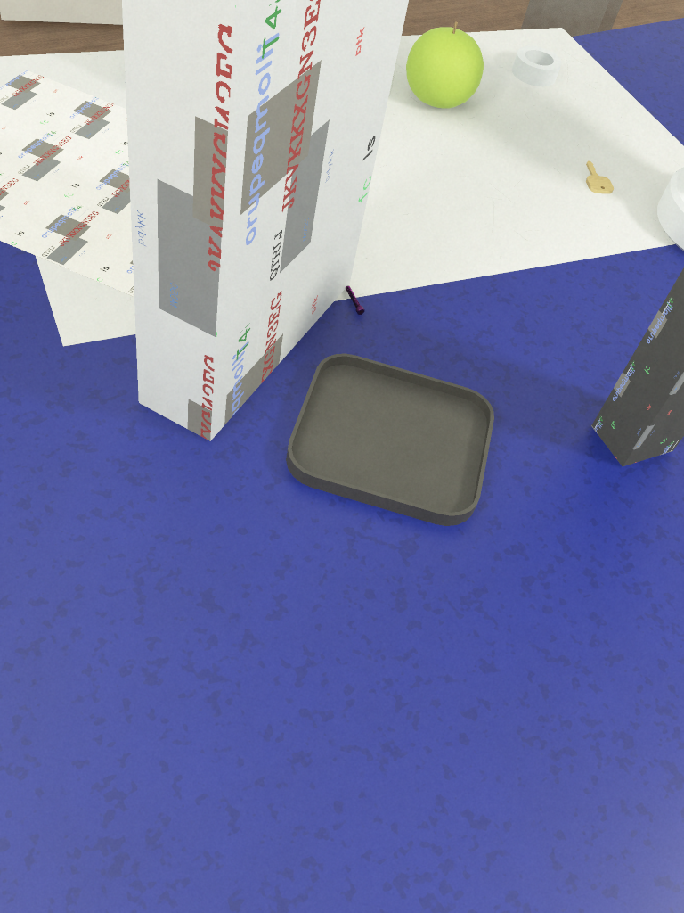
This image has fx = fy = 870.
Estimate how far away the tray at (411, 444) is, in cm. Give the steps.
Actual size ≈ 12.9 cm
Endpoints: (300, 411), (485, 466)
Size in the image = √((485 - 300)² + (466 - 411)²) = 193 px
Distance = focal length · actual size / size in the image = 870 · 12.9 / 193 = 58.2 cm
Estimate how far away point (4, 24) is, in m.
2.10
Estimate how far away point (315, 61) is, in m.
0.44
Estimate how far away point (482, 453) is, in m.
0.59
